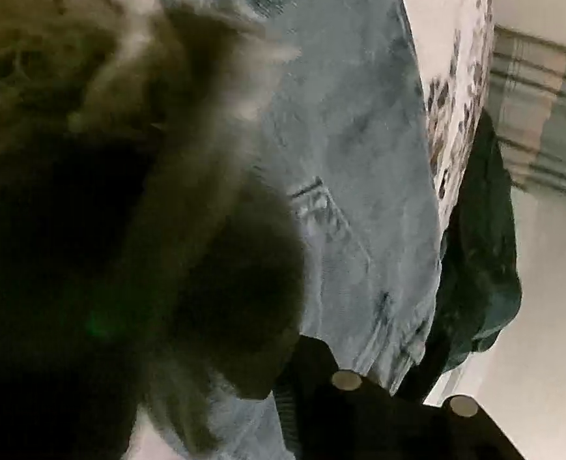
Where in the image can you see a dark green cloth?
(486,252)

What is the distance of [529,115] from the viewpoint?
1.585 m

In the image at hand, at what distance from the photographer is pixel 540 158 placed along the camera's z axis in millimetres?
1797

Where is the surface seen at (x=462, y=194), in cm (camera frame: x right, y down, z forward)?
(61.3, -10.6, 125.0)

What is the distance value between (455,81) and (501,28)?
1136 mm

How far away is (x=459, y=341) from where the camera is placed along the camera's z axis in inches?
48.55

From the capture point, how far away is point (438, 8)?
1.118ft

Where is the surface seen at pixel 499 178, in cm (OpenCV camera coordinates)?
(80.4, -16.8, 130.5)

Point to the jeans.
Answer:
[43, 122]

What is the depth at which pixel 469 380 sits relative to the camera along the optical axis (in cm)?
176.0

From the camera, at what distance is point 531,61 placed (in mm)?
1319

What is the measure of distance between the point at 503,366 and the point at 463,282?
92.7cm

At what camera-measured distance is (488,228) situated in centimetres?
122.7

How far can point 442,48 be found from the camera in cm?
39.8
